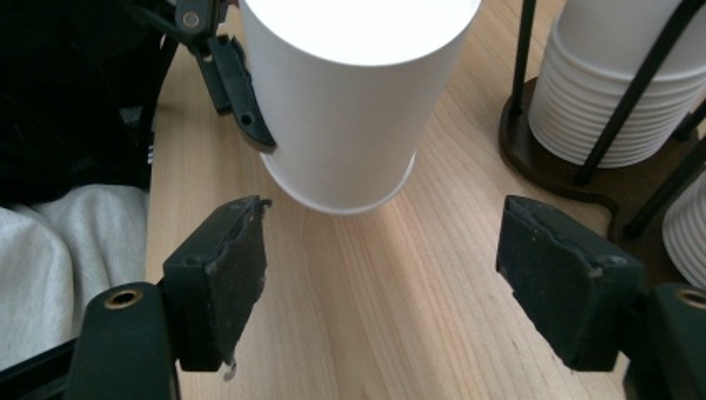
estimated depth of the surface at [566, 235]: 75 millimeters
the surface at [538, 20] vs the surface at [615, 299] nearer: the surface at [615, 299]
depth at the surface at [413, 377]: 182 millimeters
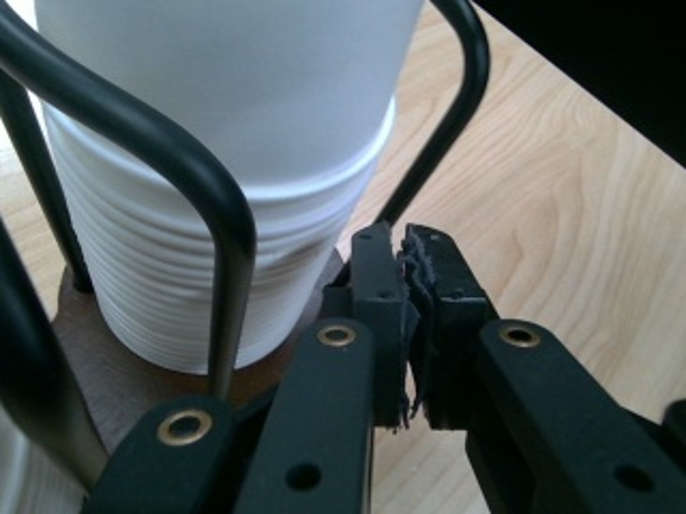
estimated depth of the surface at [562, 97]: 368 millimeters
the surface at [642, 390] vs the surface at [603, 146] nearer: the surface at [642, 390]
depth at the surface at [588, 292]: 256 millimeters
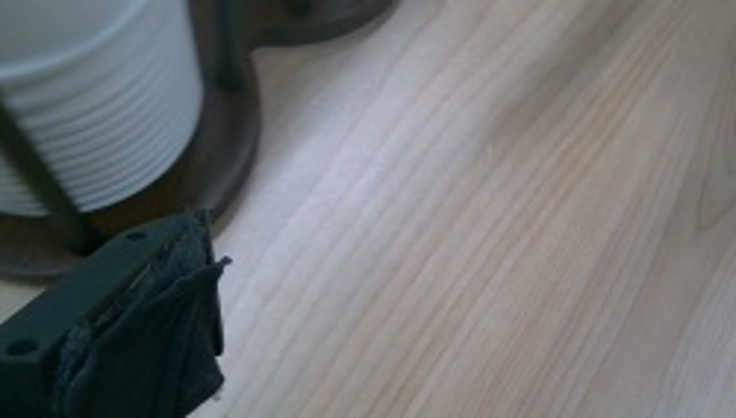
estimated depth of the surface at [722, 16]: 266 millimeters
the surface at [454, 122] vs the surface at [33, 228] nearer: the surface at [33, 228]
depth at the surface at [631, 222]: 219 millimeters
